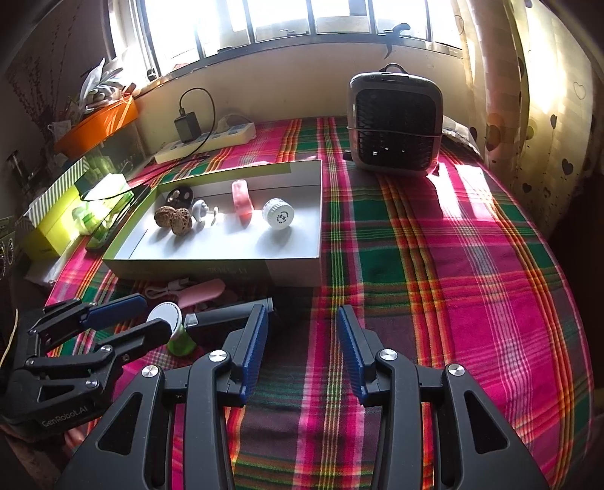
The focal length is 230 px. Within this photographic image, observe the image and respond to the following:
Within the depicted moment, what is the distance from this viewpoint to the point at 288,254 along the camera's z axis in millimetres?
207

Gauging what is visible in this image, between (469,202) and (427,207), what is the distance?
67 mm

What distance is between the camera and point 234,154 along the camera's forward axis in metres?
0.396

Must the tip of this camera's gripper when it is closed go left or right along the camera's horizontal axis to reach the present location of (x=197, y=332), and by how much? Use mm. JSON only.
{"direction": "left", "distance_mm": 73}

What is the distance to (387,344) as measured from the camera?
142 millimetres

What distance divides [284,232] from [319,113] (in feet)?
1.374

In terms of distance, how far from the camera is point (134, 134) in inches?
18.74

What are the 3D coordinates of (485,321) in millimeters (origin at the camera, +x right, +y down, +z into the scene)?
(146, 54, 134)

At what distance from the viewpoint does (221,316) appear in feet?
0.477

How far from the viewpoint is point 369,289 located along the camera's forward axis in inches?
6.77

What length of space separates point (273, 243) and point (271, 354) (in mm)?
105

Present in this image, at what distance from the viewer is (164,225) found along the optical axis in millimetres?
256

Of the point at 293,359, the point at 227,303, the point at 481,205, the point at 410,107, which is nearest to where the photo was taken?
the point at 293,359

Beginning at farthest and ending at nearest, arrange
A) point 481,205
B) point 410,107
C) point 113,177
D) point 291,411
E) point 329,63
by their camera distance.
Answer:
1. point 329,63
2. point 113,177
3. point 481,205
4. point 410,107
5. point 291,411

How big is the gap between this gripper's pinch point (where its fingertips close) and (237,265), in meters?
0.066

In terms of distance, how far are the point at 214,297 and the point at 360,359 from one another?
117mm

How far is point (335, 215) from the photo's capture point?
0.237 meters

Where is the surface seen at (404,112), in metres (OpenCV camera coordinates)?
(0.116, -0.157, 0.206)

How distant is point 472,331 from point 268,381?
15.2 cm

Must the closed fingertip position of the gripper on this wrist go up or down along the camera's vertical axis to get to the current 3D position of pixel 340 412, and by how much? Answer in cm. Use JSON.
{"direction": "down", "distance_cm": 6.2}

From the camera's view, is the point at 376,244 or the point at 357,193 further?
the point at 357,193

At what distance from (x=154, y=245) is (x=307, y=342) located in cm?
21.9

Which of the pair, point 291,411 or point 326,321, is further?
point 326,321

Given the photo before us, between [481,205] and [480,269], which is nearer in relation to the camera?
[480,269]

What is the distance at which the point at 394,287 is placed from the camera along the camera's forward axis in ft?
0.563

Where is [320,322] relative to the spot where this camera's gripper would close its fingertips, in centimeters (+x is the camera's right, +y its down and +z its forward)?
(1.3, 1.4, 3.2)

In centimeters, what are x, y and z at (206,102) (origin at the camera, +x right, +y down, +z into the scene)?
(-24.0, -38.6, 47.0)
